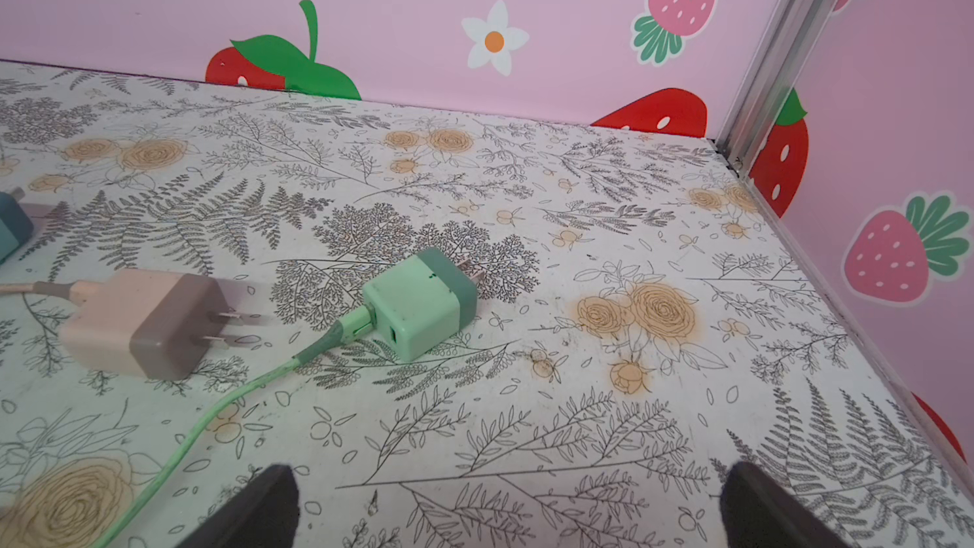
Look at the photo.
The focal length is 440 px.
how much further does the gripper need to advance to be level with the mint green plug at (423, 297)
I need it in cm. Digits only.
12.2
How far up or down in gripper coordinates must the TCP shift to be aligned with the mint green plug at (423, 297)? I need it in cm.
down by 3.3
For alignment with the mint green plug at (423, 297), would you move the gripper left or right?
left
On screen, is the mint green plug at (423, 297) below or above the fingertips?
above
